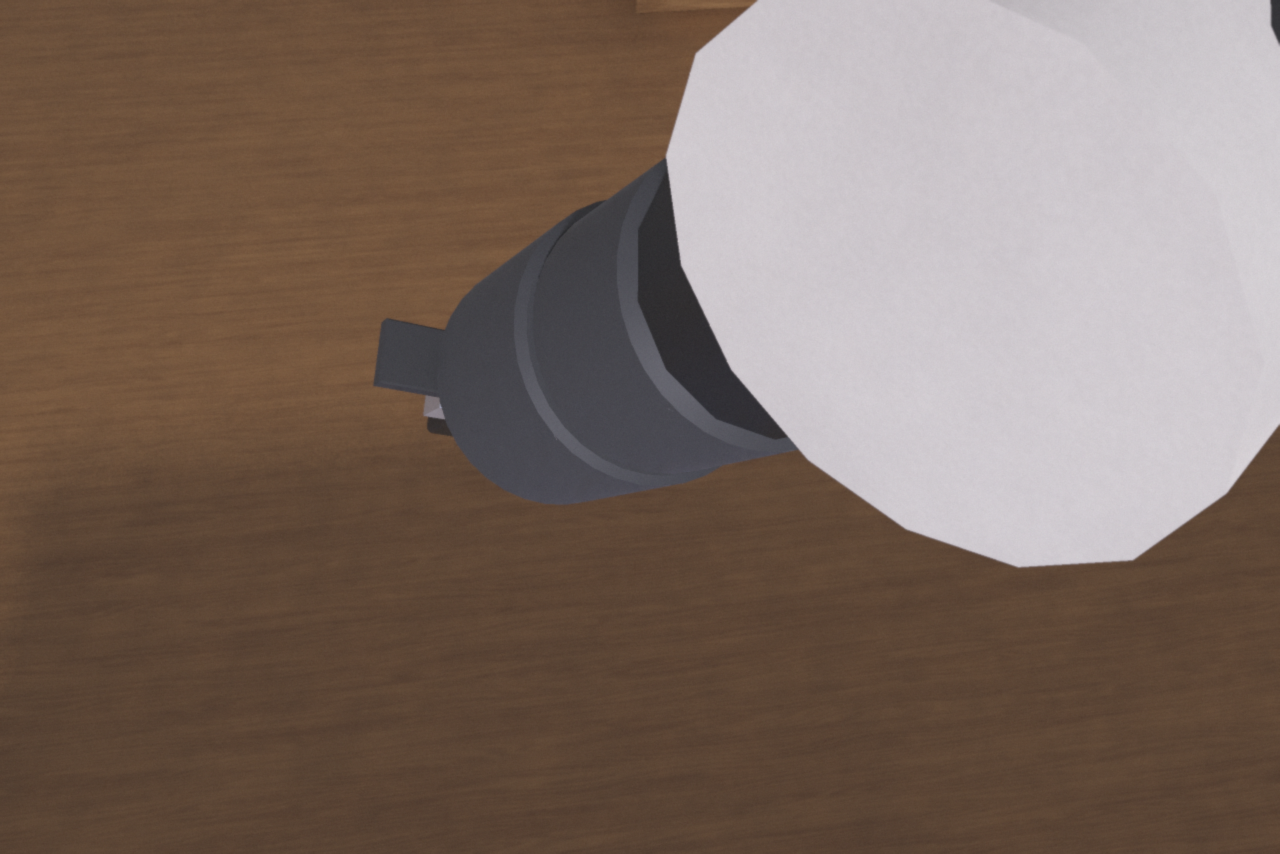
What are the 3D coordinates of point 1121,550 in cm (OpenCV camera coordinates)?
(5.1, 1.3, 12.0)

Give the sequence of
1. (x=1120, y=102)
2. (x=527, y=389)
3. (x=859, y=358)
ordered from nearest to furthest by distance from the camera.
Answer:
(x=1120, y=102) → (x=859, y=358) → (x=527, y=389)

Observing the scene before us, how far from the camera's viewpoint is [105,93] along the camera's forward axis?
7.288 ft

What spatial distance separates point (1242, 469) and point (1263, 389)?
0.035ft

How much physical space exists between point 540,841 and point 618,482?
3.857 ft

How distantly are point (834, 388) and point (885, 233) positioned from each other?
26mm

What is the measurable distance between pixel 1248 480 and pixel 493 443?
168.1 centimetres

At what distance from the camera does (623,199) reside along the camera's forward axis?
199mm

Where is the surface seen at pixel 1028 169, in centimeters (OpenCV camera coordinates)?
(3.5, -2.3, 10.1)

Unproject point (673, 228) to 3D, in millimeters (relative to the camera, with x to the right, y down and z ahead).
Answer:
(5, -31, 178)

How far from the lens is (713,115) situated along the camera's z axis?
0.13 m

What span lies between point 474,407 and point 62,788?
1336mm

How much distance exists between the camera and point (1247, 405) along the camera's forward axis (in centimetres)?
9.9

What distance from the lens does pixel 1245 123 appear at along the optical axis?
0.310 feet

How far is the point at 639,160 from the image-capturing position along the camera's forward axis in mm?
2114

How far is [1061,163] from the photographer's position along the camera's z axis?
99mm

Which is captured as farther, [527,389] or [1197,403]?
[527,389]

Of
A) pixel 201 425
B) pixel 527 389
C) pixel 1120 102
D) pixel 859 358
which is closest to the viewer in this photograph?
pixel 1120 102

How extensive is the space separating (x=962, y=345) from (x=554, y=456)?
129 millimetres

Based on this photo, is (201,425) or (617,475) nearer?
(617,475)

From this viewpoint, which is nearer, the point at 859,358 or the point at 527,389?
the point at 859,358

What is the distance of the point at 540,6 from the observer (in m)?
2.45

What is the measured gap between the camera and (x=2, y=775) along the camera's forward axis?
53.13 inches
